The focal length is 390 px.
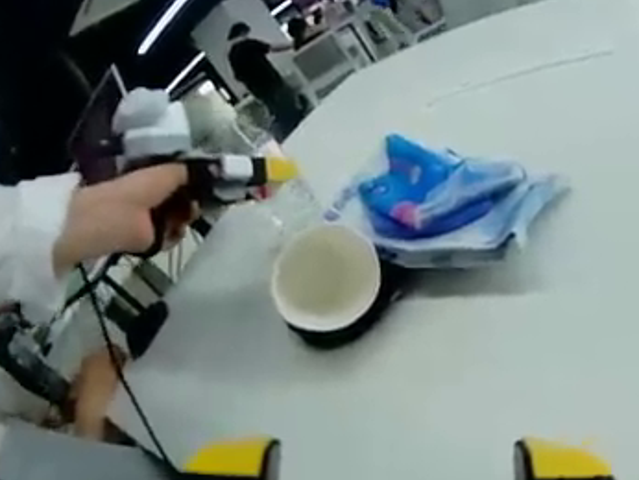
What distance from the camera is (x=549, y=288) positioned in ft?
0.656

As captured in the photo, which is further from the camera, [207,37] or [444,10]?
[207,37]

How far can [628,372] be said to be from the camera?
13.2 cm

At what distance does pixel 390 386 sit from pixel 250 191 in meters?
0.259

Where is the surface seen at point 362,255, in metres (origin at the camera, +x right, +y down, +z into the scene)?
(0.029, 0.011, 0.262)

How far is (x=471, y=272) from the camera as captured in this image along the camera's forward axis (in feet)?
0.830

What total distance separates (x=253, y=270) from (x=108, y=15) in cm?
377.0

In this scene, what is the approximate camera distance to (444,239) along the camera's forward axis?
256 mm

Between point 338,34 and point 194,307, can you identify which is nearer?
point 194,307

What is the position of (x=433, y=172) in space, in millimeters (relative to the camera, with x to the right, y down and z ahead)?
(93, -57, 309)

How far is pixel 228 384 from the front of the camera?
33.8 cm

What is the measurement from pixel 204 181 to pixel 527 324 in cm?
28.6

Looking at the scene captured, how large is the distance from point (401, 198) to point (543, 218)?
0.412 ft

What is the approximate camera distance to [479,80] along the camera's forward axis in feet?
1.737

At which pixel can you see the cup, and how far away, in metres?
(325,279), 0.273 metres

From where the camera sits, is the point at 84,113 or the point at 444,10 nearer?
the point at 84,113

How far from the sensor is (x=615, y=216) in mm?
201

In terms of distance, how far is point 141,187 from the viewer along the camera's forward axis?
30.1cm
